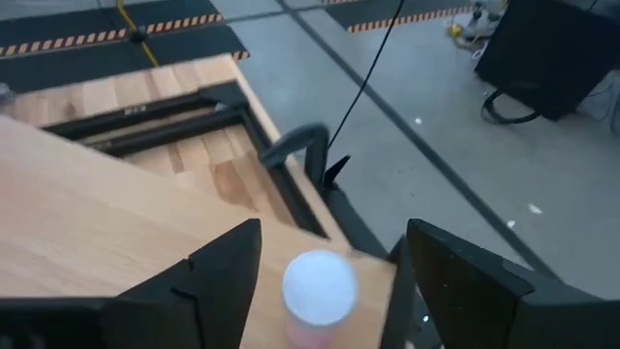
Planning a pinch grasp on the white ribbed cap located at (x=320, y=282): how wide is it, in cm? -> 2.6 cm
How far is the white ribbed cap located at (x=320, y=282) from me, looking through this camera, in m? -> 0.110 m
